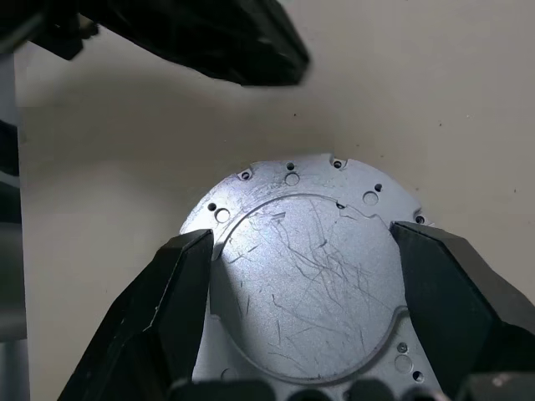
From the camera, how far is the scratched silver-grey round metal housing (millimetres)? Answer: About 96 millimeters.
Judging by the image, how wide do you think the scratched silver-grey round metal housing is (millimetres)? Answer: I'd say 56 millimeters.
